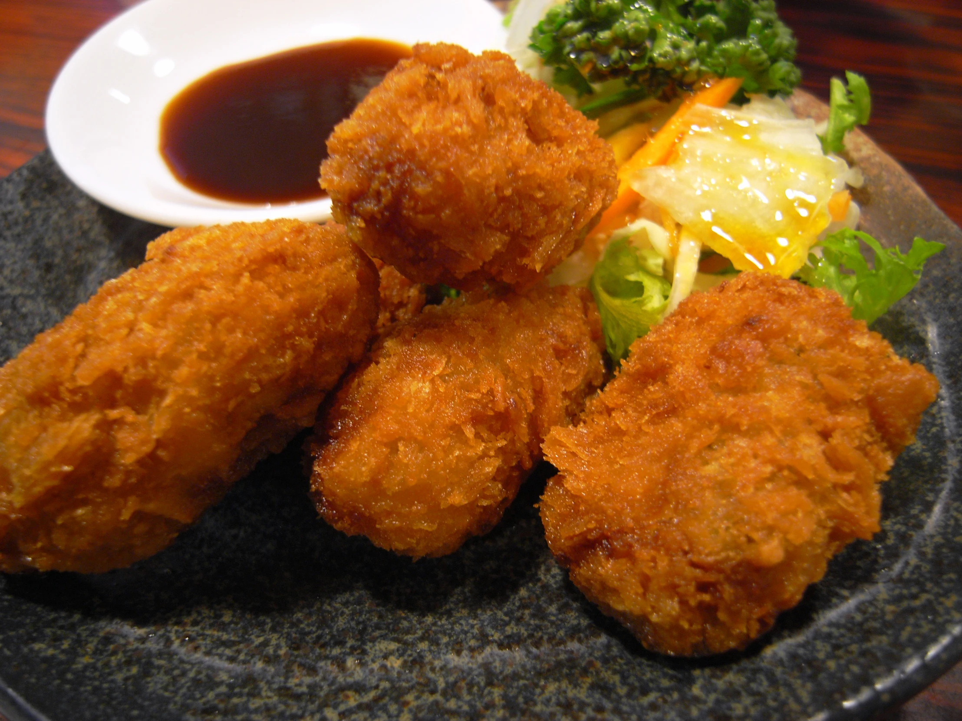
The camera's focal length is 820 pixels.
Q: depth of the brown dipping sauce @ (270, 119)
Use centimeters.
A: 22.1 cm
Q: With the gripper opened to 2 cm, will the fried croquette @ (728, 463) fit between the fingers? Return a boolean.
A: False
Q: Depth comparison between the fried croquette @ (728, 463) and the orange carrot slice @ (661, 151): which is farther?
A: The orange carrot slice
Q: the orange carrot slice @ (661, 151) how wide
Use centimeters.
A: 0.6 cm
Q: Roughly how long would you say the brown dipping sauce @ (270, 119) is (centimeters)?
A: 7.2 cm
